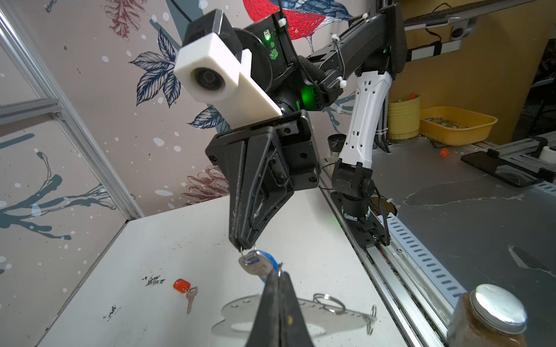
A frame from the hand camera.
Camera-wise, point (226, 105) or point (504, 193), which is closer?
Point (226, 105).
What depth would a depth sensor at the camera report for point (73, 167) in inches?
24 inches.
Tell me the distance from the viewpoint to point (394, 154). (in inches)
28 inches.
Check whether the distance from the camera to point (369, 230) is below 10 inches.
Nope.
